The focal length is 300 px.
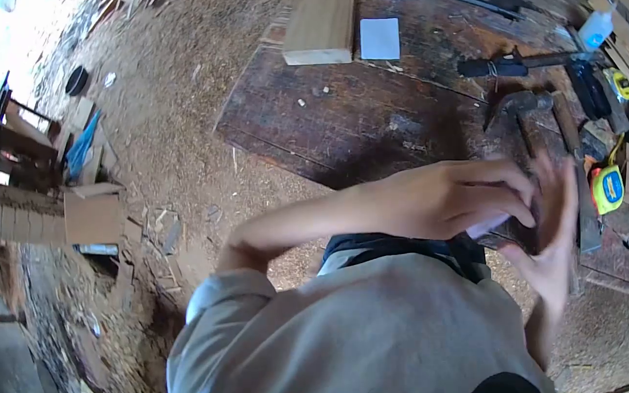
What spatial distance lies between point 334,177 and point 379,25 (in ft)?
0.823

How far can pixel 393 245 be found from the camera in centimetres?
54.2

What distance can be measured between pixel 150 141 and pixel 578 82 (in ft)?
6.054

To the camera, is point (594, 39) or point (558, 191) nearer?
point (558, 191)

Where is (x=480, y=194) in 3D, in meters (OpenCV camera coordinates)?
(0.116, 0.000, 0.187)

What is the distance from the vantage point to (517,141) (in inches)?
13.71

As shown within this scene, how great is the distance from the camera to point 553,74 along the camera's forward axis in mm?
340

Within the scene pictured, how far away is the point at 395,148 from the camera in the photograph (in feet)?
1.261

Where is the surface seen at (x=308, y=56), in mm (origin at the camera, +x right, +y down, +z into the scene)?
(-15, -198, 393)

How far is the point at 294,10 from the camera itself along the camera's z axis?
40.4 cm

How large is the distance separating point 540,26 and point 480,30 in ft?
0.447

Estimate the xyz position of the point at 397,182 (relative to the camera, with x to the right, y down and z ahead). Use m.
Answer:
(0.071, -0.012, 0.250)

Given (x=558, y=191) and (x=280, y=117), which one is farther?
(x=280, y=117)

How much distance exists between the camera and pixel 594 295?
3.064ft

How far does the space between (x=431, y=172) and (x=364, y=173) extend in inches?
6.93

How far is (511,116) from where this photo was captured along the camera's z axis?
1.139 feet

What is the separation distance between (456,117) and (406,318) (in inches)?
10.85

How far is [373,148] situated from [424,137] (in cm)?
7.2

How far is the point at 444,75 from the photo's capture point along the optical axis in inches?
14.95

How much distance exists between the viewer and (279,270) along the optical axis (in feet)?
4.335
